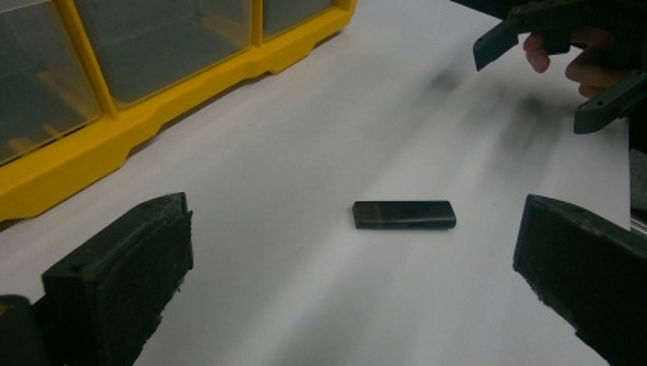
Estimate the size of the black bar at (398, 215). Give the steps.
Real span ~ 6.1 cm
Endpoints: (353, 215), (453, 215)
Span in pixels = 453 - 353 = 100 px
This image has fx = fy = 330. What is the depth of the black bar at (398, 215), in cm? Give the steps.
Distance = focal length * real span / span in pixels = 330 * 6.1 / 100 = 20.1 cm
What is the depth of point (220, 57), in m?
0.23
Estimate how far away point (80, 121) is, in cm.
17.2
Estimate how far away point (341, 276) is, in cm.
17.6
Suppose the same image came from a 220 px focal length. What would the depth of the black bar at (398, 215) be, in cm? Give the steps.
Distance = focal length * real span / span in pixels = 220 * 6.1 / 100 = 13.4 cm
